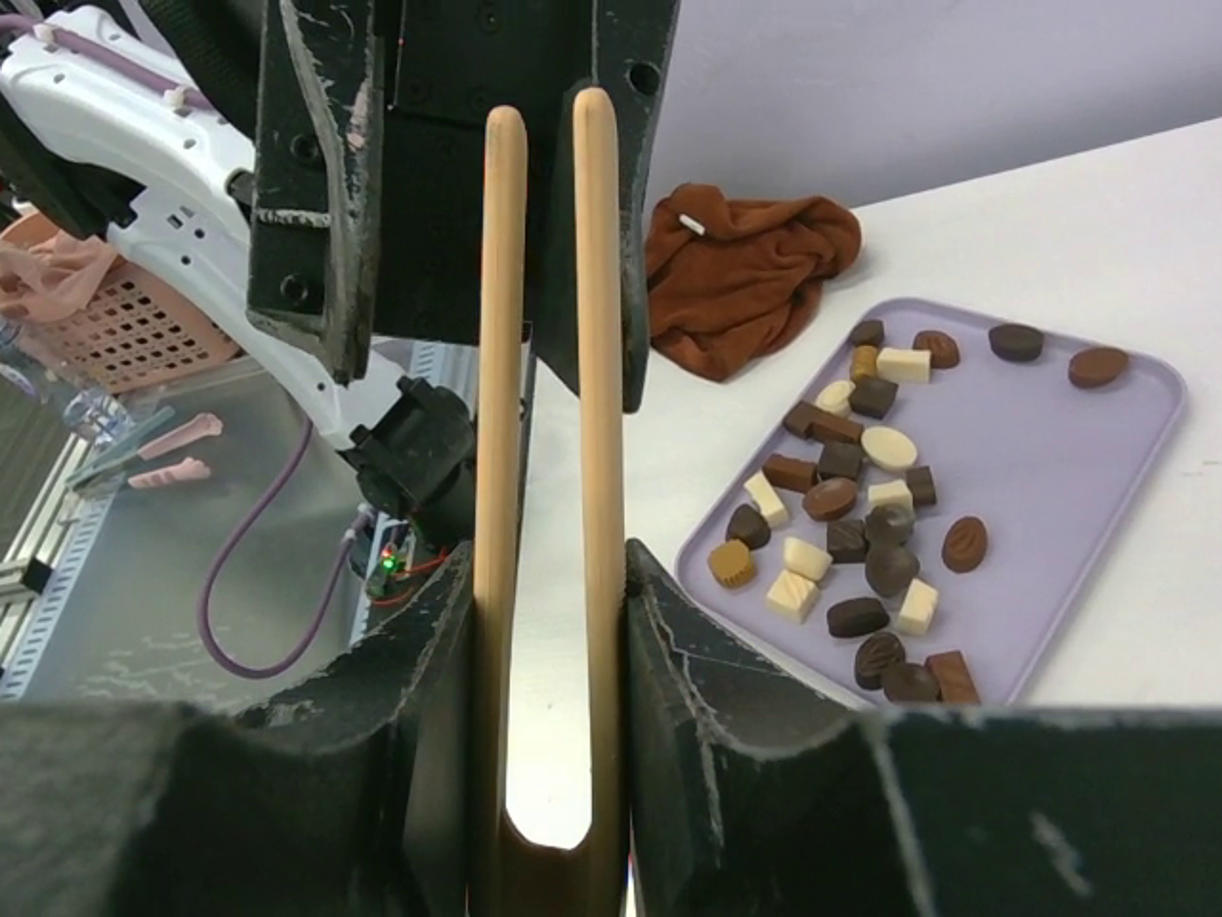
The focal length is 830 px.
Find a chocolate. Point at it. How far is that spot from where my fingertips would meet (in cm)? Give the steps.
Where the fingertips would meet: at (550, 554), depth ≈ 15.0 cm
Chocolate: at (858, 616), depth ≈ 49.5 cm
Forward = object depth − fingertip depth = 49.5 − 15.0 = 34.5 cm
Right of the fingertips ≈ 18.1 cm
Down from the fingertips ≈ 7.6 cm
Total distance = √(forward² + right² + down²) = √(34.5² + 18.1² + 7.6²) = 39.7 cm
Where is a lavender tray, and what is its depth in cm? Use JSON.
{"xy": [1037, 449], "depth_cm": 53.6}
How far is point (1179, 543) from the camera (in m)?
0.474
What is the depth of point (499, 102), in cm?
18.7
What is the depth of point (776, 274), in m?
0.669
